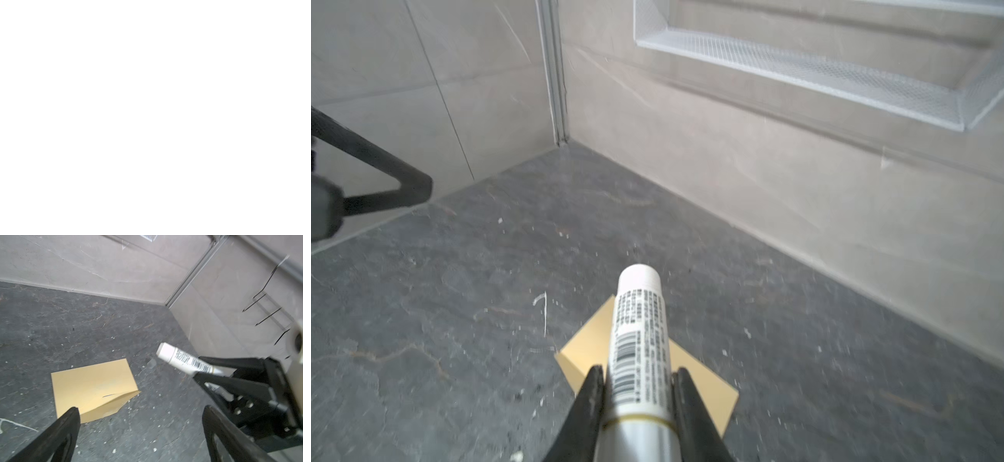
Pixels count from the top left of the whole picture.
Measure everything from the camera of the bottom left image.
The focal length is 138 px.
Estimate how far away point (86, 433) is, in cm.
30.8
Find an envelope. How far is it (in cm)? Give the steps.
Pixel: (92, 386)
Endpoints: (54, 400), (136, 384)
Size in pixels = √((136 - 54)² + (400 - 384)²) = 84 px
True size ≈ 22.2 cm
Depth = focal length · true size / size in pixels = 138 · 22.2 / 84 = 36.5 cm
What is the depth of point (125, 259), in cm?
56.6
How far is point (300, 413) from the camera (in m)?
0.139
